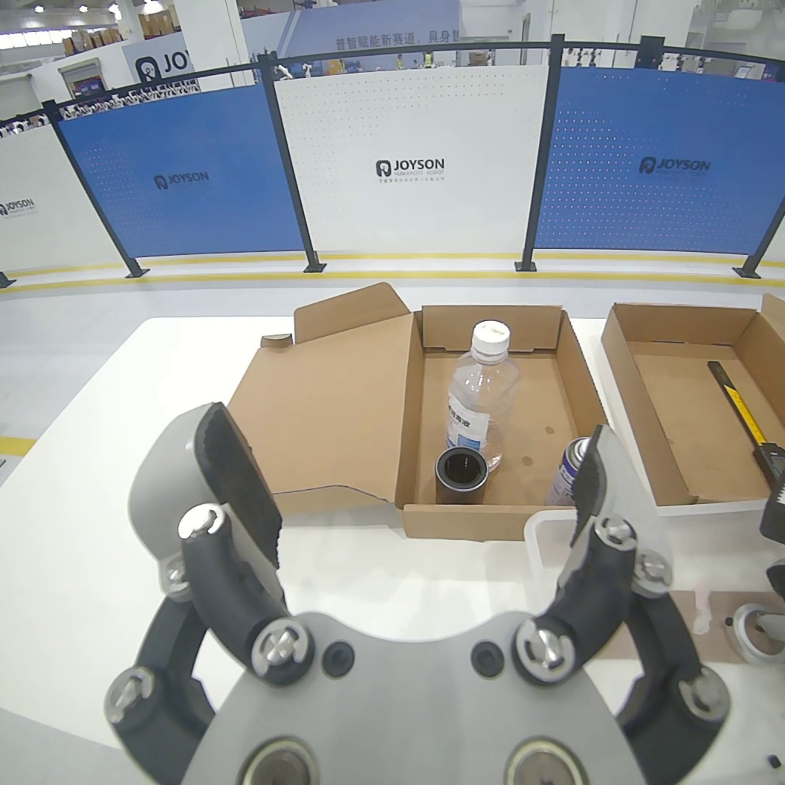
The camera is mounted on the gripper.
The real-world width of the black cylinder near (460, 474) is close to 5.0cm.
